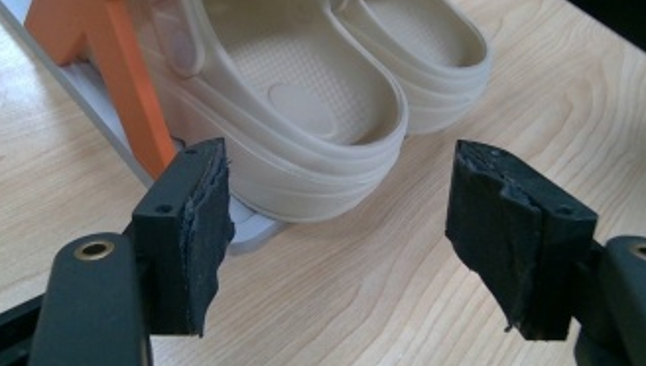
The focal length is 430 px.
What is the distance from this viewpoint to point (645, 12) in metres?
0.804

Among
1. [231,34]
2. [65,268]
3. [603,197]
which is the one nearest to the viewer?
[65,268]

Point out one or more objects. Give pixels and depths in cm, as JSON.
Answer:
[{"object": "orange strut", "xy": [121, 38], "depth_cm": 15.1}]

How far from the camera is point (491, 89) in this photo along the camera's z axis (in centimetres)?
35.1

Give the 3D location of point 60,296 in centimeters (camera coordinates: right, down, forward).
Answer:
(-3.7, 1.6, 5.8)

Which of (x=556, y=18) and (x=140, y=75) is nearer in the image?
(x=140, y=75)

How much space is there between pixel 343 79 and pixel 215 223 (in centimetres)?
14.6

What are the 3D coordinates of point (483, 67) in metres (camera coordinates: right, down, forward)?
(0.089, -0.064, 0.240)

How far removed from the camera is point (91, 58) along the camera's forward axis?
216mm

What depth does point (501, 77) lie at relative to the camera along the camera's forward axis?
0.367 m

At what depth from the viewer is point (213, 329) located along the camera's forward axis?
0.177m

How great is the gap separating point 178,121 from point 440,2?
18.4cm

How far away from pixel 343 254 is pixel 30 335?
164 millimetres

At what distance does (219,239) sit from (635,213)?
1.078 feet

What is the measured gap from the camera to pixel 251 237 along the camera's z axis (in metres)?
0.194

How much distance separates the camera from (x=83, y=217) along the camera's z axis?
185 millimetres

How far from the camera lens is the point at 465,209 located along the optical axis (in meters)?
0.097

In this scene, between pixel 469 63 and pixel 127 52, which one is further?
pixel 469 63
